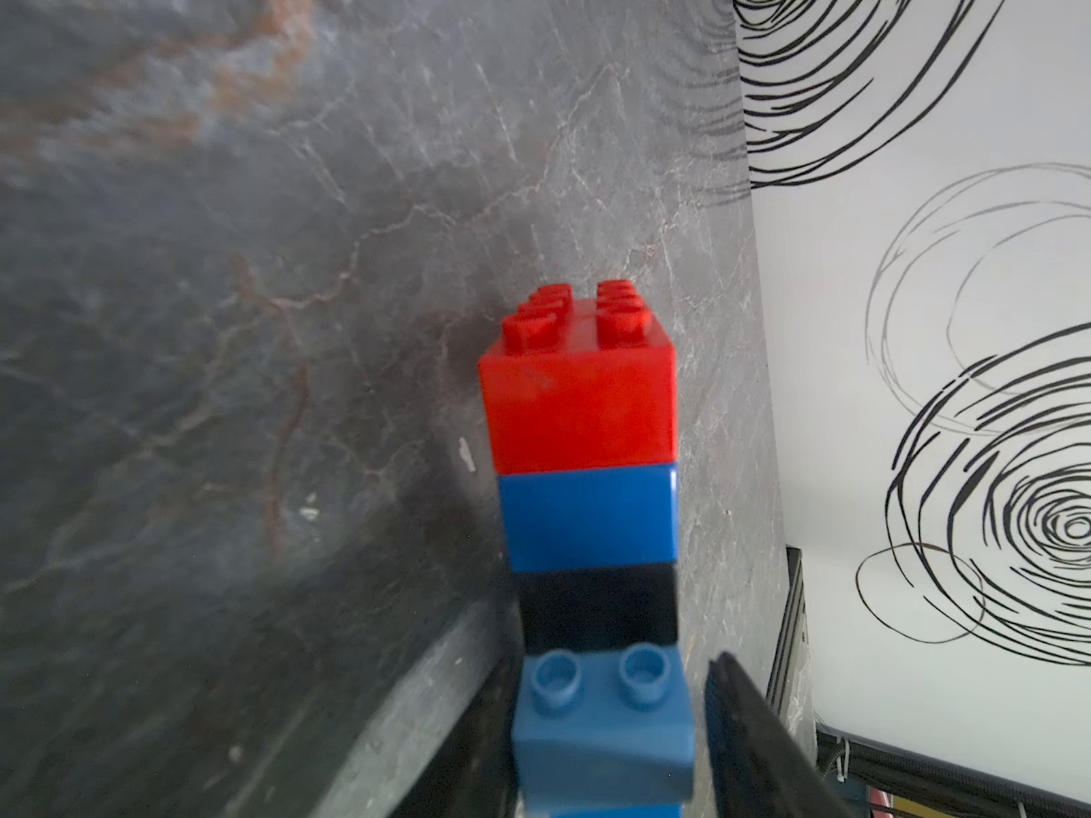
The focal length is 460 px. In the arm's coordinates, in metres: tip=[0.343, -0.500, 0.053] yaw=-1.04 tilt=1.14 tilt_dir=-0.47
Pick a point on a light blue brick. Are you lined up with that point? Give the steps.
Light blue brick: at (601, 722)
Spot straight below the gripper: (473, 634)
Gap right in the image ≈ -0.015 m (measured in the arm's xy plane; from this camera angle, the point appears right of the landing spot)
Gap up in the image ≈ 0.000 m
Image right, in the arm's axes = (cos(yaw), sin(yaw)) = (cos(-1.04), sin(-1.04)) = (0.506, -0.862)
Image up, in the arm's axes = (-sin(yaw), cos(yaw)) = (0.862, 0.506)
Move = gap right * image right + gap up * image up = -0.015 * (0.506, -0.862) + 0.000 * (0.862, 0.506) = (-0.008, 0.013) m
Goal = tip + move = (0.343, -0.500) + (-0.008, 0.013) = (0.335, -0.487) m
Length of the move = sqrt((-0.008)^2 + 0.013^2) = 0.015 m
Lined up (within 0.02 m)? 0.015 < 0.02, so yes
